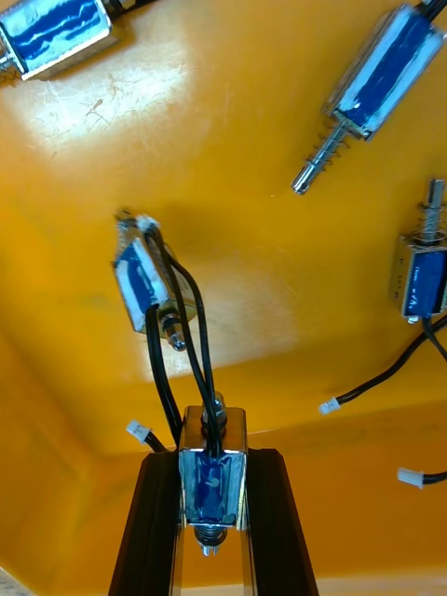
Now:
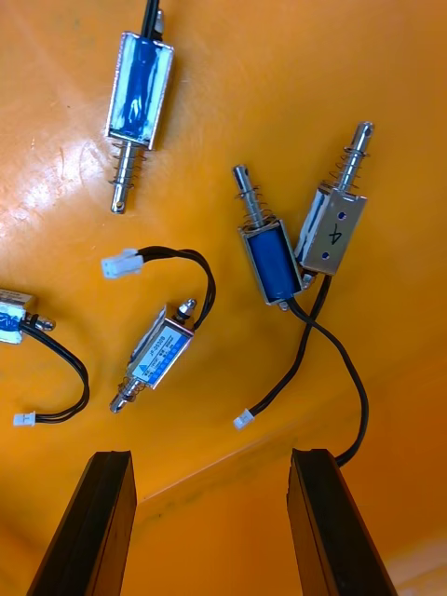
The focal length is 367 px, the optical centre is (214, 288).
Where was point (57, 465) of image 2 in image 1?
[137, 395]
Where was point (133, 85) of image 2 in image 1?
[384, 67]
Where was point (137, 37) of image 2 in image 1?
[415, 14]
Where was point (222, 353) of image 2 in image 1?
[328, 342]
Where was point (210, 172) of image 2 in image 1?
[400, 174]
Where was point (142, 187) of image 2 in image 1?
[326, 170]
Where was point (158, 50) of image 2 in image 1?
[429, 36]
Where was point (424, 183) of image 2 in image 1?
out of view
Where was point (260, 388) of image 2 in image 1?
[347, 380]
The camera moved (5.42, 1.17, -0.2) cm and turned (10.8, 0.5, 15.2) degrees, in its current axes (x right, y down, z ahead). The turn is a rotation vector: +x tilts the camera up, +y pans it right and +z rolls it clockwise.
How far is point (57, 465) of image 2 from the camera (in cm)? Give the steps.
Match in image 1: (137, 395)
Lens distortion: small
Without the rotation = (137, 395) rotated by (-10.8, -0.5, -15.2) degrees = (170, 494)
Parallax in x = 170 - 57 = 113 px
Pixels from centre = 170 - 214 = -44 px
Depth = (focal length * move right - pixels from centre * move ahead) / parallax = (367 * 5.42 - (-44) * (-0.2)) / 113 = (1989.14 - 8.8) / 113 = 1980.34 / 113 = 17.5 cm
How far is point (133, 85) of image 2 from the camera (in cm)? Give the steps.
Match in image 1: (384, 67)
Lens distortion: small
Without the rotation = (384, 67) rotated by (-10.8, -0.5, -15.2) degrees = (315, 121)
Parallax in x = 315 - 133 = 182 px
Pixels from centre = 315 - 214 = 101 px
Depth = (focal length * move right - pixels from centre * move ahead) / parallax = (367 * 5.42 - 101 * (-0.2)) / 182 = (1989.14 - (-20.2)) / 182 = 2009.34 / 182 = 11.0 cm
